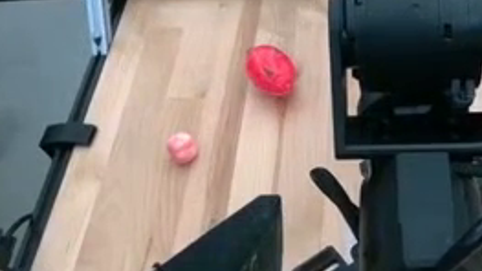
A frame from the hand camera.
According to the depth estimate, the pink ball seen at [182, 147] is sixty centimetres from the camera.
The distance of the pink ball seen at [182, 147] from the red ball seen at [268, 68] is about twelve centimetres.
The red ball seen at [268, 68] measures five centimetres across.
